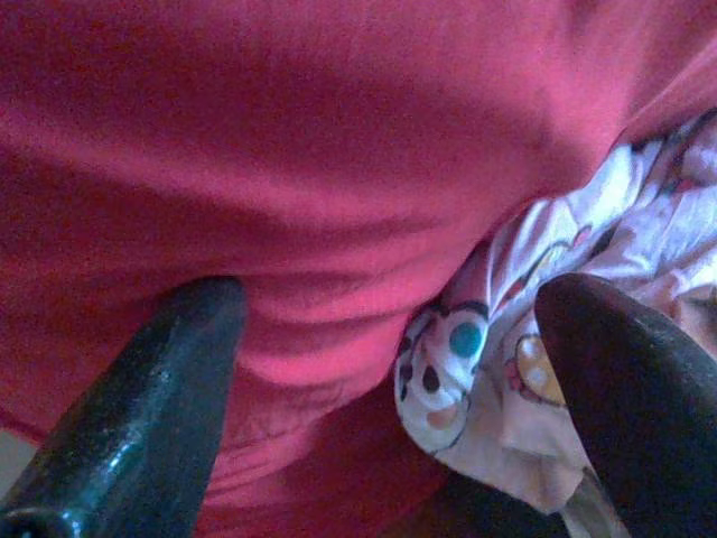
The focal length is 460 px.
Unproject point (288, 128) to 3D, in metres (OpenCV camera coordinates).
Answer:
(-0.012, -0.023, 0.077)

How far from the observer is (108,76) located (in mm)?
64

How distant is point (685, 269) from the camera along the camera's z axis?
260 millimetres

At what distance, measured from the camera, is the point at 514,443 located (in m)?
0.27

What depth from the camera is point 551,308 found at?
0.325 feet

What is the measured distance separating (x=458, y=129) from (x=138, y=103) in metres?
0.06

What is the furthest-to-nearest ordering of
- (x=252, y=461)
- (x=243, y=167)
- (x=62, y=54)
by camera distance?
1. (x=252, y=461)
2. (x=243, y=167)
3. (x=62, y=54)

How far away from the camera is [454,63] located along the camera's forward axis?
80mm

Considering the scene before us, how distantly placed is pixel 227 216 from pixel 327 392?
0.349 ft

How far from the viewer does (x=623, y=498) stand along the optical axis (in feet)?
0.24

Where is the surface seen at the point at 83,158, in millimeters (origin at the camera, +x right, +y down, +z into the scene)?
(-43, -17, 70)

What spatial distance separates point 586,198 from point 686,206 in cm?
6.7

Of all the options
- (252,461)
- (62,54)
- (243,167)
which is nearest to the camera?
(62,54)

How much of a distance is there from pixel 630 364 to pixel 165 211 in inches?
3.29

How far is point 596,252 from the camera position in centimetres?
29.6

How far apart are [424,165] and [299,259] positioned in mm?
34

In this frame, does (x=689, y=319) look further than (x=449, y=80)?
Yes

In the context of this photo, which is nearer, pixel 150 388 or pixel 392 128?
pixel 150 388

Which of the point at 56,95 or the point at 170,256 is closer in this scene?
the point at 56,95

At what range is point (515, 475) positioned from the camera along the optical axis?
29.7cm

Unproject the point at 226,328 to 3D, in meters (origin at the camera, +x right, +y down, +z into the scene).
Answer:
(-0.024, 0.012, 0.083)

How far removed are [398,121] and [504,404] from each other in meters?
0.23

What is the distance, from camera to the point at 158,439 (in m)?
0.06
